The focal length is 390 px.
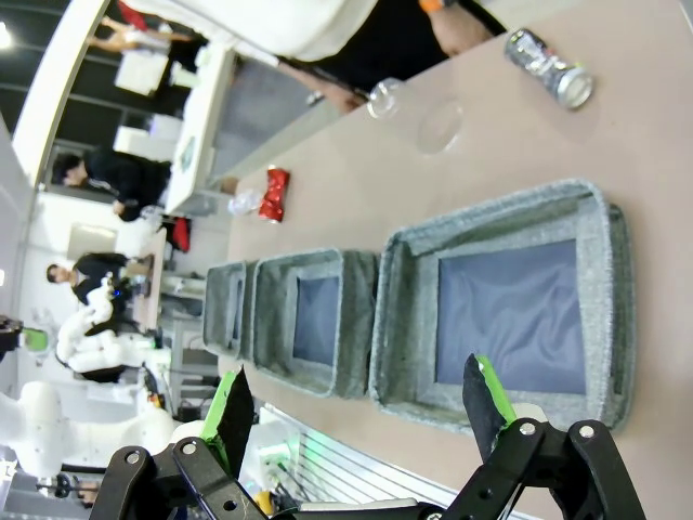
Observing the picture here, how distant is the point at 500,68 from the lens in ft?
1.487

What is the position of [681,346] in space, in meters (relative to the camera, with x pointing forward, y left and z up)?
(0.252, -0.298, -0.068)

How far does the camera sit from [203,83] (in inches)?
84.74

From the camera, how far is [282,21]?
57.5cm

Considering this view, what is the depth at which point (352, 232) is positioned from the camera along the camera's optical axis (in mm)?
674

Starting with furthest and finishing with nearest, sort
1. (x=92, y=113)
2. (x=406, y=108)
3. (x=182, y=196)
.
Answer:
1. (x=92, y=113)
2. (x=182, y=196)
3. (x=406, y=108)

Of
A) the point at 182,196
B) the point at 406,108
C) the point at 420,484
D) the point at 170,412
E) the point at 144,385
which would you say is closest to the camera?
the point at 406,108

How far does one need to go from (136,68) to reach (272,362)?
17.626 feet

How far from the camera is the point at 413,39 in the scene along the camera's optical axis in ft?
2.105

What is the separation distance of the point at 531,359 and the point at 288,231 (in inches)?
24.05

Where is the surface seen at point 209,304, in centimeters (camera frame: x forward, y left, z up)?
(104.0, 36.5, -9.9)

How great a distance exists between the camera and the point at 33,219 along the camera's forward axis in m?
4.047

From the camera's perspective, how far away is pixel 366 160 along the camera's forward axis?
0.668m

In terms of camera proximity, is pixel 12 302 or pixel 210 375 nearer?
pixel 210 375

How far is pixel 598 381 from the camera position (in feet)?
0.818

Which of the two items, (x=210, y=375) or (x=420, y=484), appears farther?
(x=210, y=375)

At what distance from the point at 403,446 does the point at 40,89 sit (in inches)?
243.45

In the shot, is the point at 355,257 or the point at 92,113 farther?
the point at 92,113

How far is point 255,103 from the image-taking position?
398.2cm

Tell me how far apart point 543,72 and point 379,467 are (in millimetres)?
734

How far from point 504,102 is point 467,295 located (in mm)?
251

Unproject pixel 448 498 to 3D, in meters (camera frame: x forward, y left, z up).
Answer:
(0.588, -0.182, -0.397)

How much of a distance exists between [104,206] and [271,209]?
4.827m
